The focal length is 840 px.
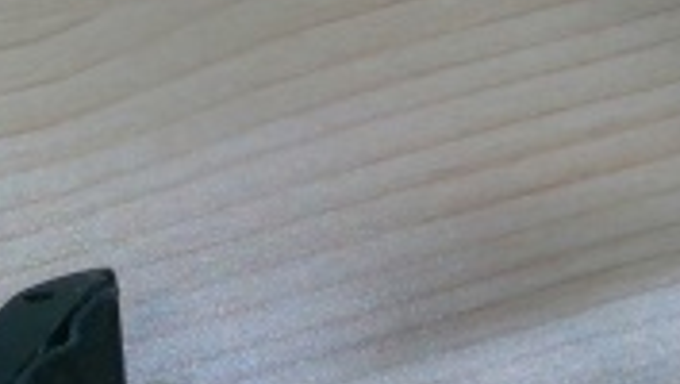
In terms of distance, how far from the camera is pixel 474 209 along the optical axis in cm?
12.2

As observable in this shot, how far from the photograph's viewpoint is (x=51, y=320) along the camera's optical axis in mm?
77

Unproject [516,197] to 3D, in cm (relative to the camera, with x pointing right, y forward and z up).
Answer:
(2.6, 12.4, -0.1)

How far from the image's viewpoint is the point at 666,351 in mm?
110

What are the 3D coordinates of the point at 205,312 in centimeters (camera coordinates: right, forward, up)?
(-1.8, 11.2, -1.6)

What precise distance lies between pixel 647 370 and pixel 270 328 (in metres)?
0.050

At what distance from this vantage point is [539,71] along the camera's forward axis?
0.138 meters

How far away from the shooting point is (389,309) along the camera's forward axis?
11.3 centimetres

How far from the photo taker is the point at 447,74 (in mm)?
137

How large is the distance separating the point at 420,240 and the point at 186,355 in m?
0.037

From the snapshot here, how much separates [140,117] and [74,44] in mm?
20

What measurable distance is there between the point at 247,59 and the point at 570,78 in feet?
0.171

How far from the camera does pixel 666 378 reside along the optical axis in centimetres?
10.8

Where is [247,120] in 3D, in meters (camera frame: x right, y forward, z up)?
(-0.014, 0.131, 0.011)

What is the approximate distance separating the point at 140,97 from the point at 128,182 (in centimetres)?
1.6

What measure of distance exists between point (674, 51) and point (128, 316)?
0.097m

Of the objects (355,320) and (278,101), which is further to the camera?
(278,101)

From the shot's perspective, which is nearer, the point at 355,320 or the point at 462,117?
the point at 355,320

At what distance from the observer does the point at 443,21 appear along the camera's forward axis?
0.471 feet

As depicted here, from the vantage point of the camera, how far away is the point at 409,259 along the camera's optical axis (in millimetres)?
117
